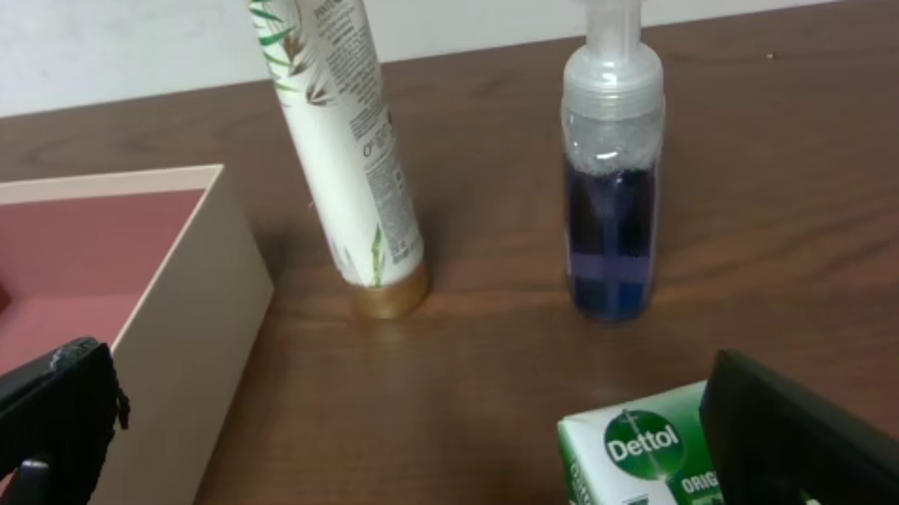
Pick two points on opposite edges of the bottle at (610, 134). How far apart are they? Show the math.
Actual size ≈ 4.0 cm
Opposite edges: (563, 136), (661, 132)
Apparent size = √((661 - 563)² + (136 - 132)²) = 98 px
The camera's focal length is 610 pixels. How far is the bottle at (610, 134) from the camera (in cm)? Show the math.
Depth = focal length × actual size / apparent size = 610 × 4.0 / 98 = 24.9 cm
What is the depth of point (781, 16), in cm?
55.4
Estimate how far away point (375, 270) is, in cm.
31.5
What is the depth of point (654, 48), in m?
0.55
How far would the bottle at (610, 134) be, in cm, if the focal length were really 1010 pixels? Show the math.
Depth = focal length × actual size / apparent size = 1010 × 4.0 / 98 = 41.2 cm
